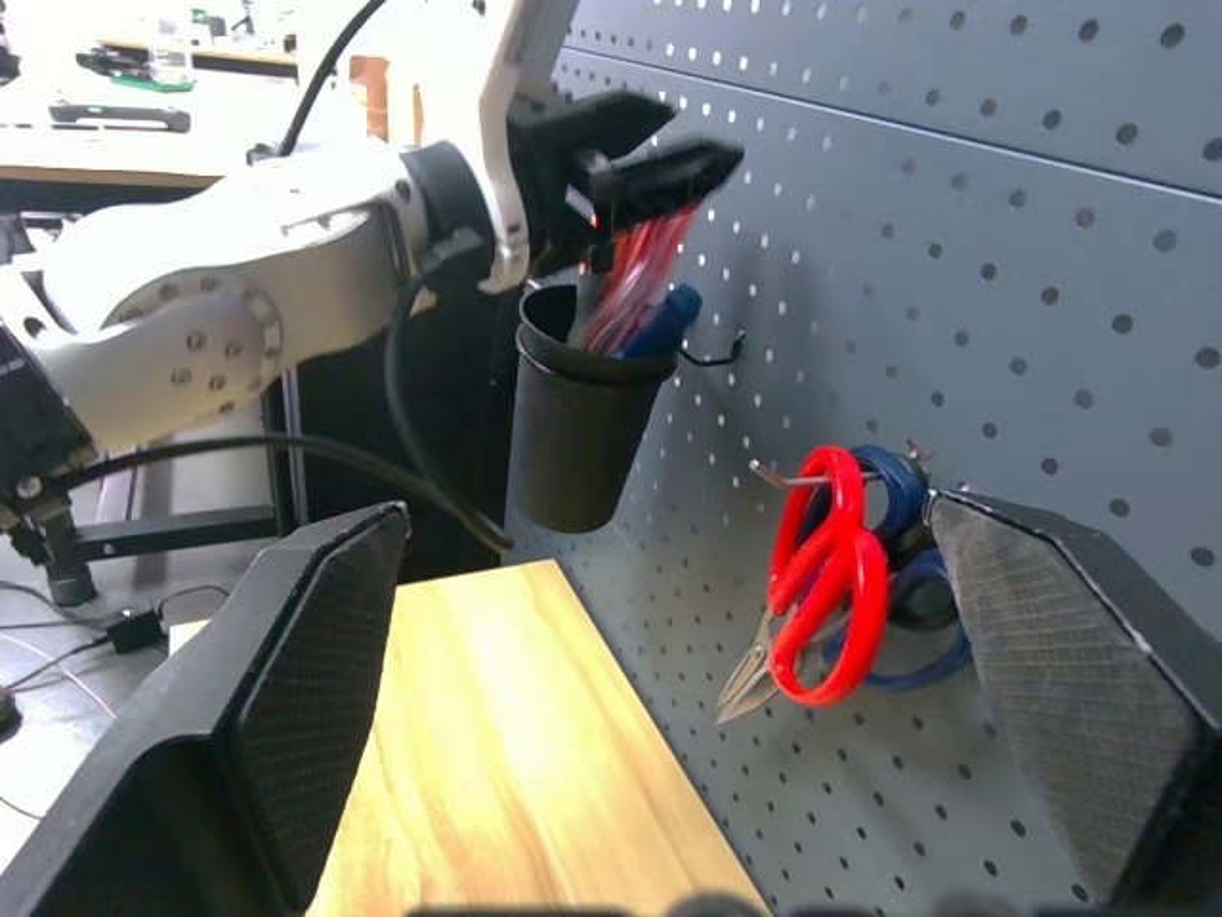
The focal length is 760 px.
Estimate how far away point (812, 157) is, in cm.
31.2
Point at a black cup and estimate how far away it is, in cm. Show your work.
Pixel: (579, 442)
Edge pixels: (515, 389), (640, 441)
Size in the image = √((640 - 515)² + (441 - 389)²) = 135 px
True size ≈ 6.9 cm
Depth = focal length · true size / size in the image = 760 · 6.9 / 135 = 38.8 cm
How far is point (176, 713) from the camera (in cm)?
6.1
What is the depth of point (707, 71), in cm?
37.5
